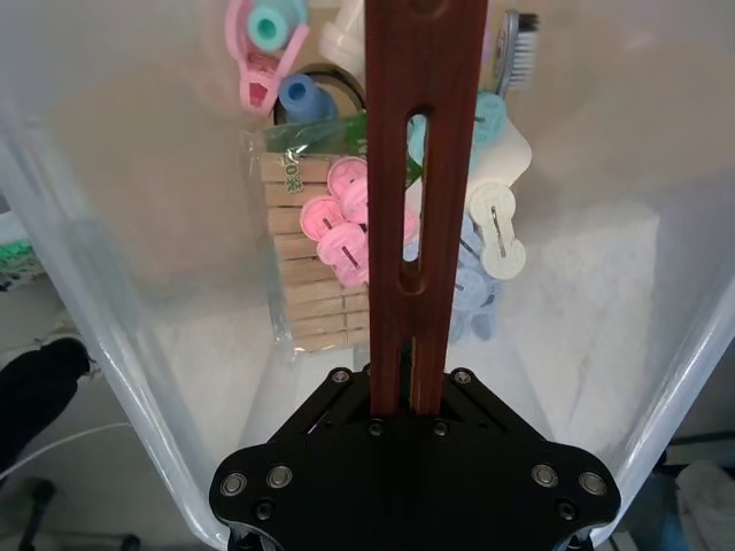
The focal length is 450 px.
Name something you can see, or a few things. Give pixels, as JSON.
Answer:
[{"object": "clips", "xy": [333, 224]}, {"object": "pegs", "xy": [294, 287]}]

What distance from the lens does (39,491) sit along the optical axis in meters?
1.45

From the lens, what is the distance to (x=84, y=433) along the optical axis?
1329 mm

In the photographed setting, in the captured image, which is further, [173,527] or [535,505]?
[173,527]

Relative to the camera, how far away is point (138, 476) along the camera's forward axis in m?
1.42

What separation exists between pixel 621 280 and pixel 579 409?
167 millimetres

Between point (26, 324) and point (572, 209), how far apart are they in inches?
47.32

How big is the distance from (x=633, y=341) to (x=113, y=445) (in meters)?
1.45

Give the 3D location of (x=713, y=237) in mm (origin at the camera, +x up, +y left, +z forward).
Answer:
(36, -317, 407)

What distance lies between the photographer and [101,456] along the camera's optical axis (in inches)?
54.36

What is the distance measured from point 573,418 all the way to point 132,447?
1.32m

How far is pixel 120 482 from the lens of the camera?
1440 millimetres

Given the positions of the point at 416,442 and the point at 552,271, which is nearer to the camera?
the point at 416,442

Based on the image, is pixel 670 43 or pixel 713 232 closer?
pixel 670 43

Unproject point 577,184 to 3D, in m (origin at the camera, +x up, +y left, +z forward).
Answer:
(0.082, -0.189, 0.400)

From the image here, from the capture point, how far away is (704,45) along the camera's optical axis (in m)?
0.34

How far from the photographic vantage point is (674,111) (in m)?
0.37

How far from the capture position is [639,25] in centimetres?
33.4
